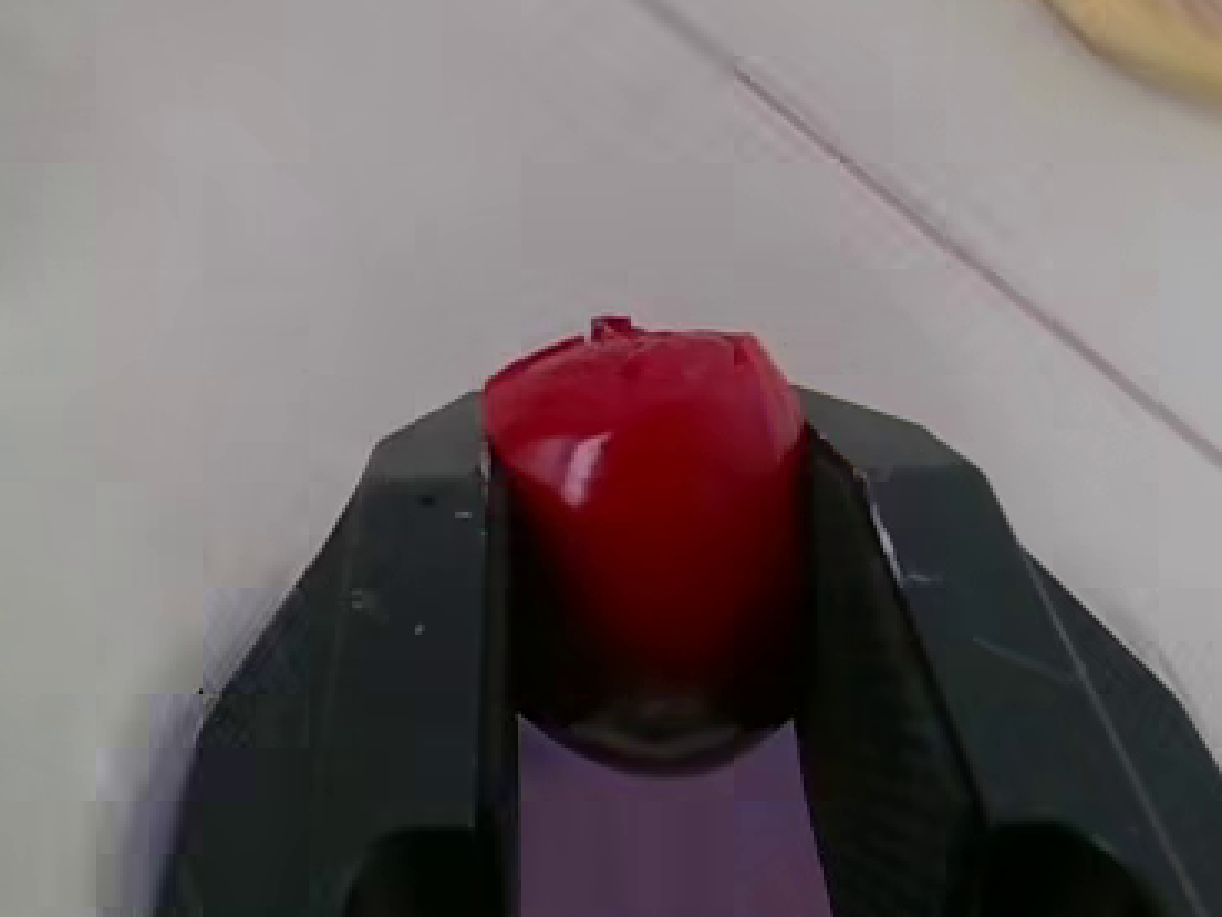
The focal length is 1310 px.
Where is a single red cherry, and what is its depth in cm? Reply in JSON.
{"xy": [645, 490], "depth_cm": 7.8}
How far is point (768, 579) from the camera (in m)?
0.08
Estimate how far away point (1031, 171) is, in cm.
29.9
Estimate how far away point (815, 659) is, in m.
0.08
